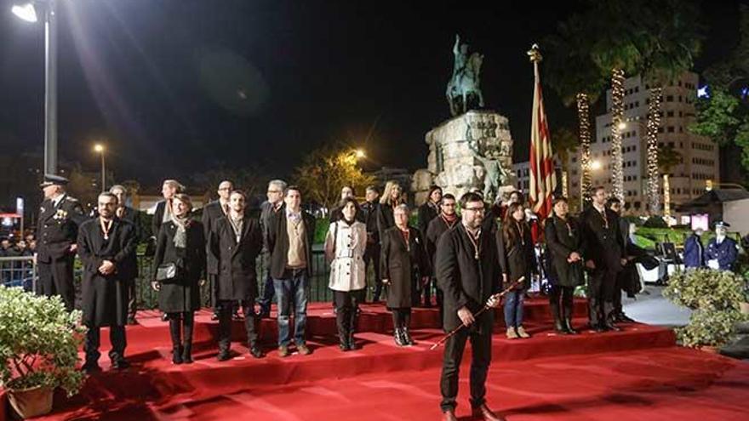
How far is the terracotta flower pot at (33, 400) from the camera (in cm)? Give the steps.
Endpoints: (6, 397), (53, 397)
Actual size ≈ 41.3 cm
Size in pixels = 53 − 6 = 47 px
Focal length ≈ 610 px
Depth = focal length × actual size ÷ size in pixels = 610 × 41.3 ÷ 47 = 536.0 cm
